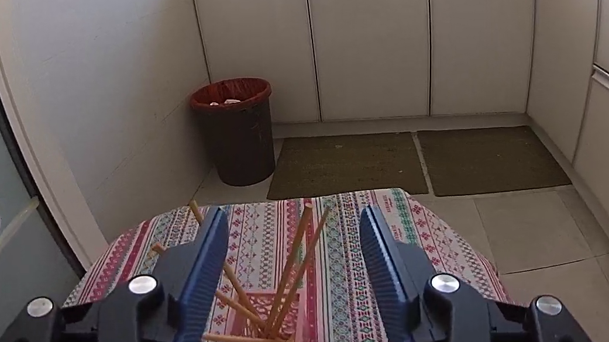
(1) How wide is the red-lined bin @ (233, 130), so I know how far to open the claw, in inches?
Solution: 9 in
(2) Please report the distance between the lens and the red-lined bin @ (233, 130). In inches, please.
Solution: 43 in
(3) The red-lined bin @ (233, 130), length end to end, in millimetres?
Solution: 371 mm
